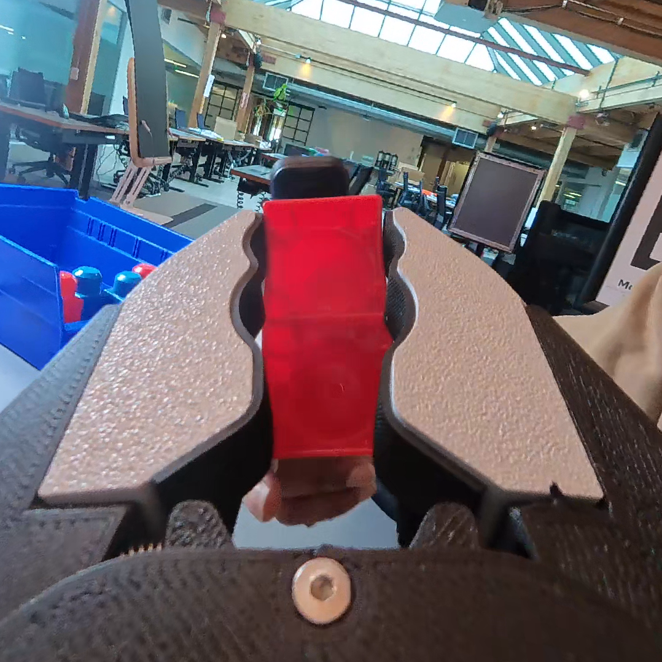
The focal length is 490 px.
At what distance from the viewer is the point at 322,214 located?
12.1 cm

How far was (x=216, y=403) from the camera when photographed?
0.252ft

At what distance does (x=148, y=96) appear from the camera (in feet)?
3.619

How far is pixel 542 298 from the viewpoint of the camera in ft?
3.440

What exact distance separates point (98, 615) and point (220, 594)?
0.012 m

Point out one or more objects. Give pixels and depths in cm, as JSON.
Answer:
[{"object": "red mega block", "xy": [322, 384], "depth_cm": 12.9}]

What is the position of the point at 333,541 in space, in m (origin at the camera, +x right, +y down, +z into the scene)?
(0.001, 0.133, 0.357)

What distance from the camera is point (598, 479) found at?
69 mm

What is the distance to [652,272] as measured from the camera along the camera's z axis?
17.09 inches

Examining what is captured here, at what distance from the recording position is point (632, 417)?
3.02 inches

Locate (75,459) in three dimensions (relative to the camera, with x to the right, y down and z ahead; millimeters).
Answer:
(-34, 16, 70)

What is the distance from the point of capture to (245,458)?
3.00 inches

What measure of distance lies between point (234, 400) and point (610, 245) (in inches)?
31.42
